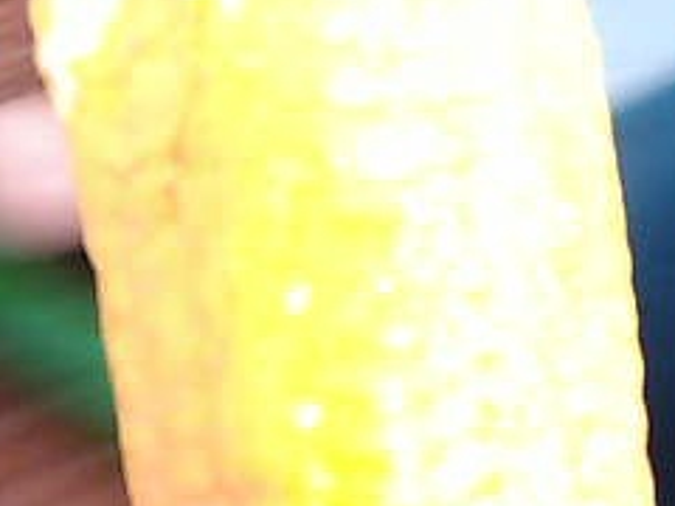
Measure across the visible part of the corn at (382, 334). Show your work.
Real span ≈ 4.0 cm
Opposite edges: (116, 391), (630, 282)
Apparent span = √((630 - 116)² + (391 - 282)²) = 525 px
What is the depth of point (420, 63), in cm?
8.6
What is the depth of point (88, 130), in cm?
9.1
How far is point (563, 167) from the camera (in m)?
0.094
